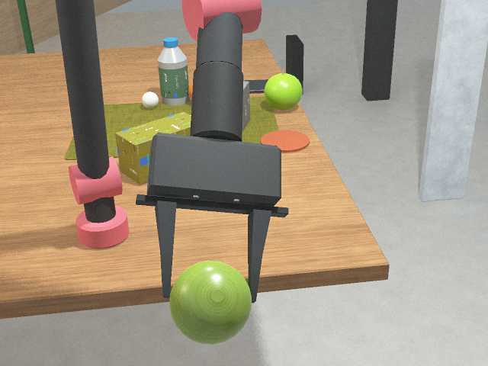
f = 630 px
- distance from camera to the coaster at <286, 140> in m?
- 1.16 m
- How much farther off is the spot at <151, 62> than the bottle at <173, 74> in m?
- 0.31 m
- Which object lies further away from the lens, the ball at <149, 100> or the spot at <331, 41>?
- the spot at <331, 41>
